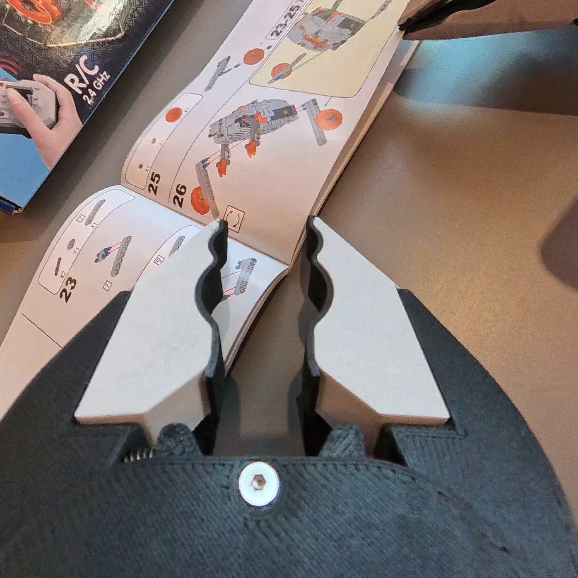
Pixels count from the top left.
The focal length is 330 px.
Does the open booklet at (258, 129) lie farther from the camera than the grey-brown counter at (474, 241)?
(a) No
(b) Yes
b

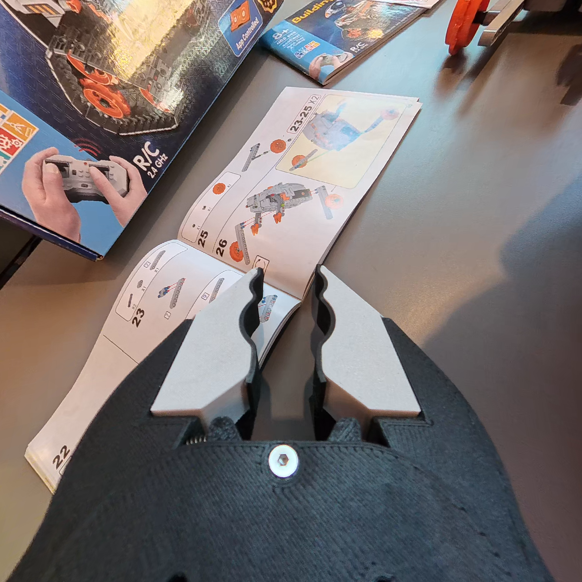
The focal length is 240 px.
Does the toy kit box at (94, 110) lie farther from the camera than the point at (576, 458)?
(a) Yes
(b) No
a

